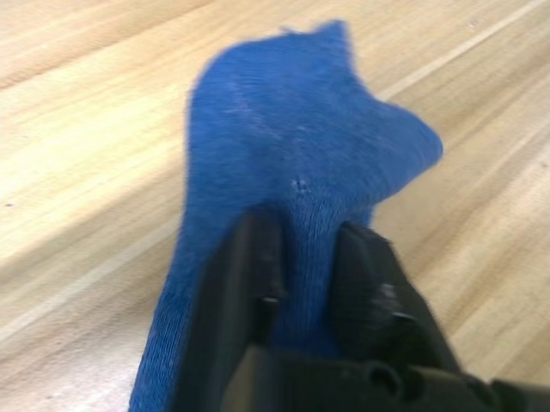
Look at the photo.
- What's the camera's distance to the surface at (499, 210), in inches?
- roughly 5.2 inches
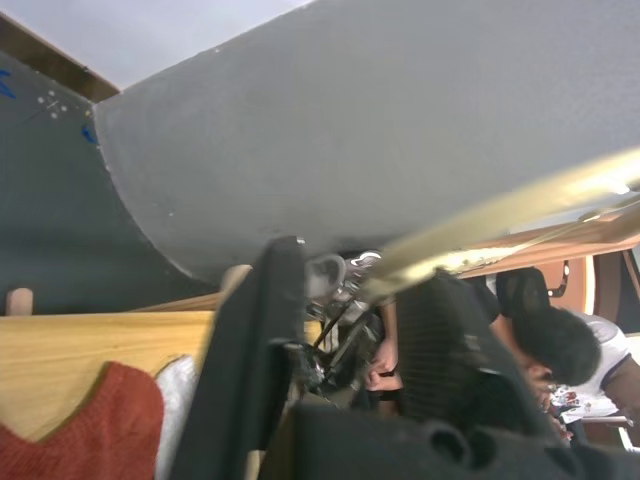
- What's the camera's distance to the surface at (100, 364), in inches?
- roughly 10.3 inches
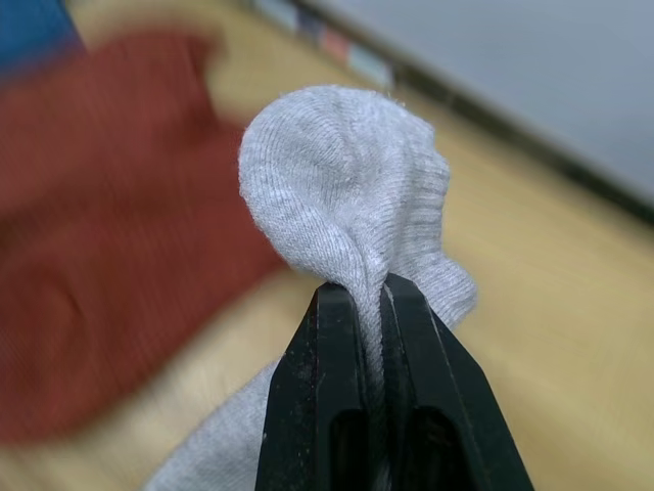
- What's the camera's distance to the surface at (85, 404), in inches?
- roughly 5.7 inches
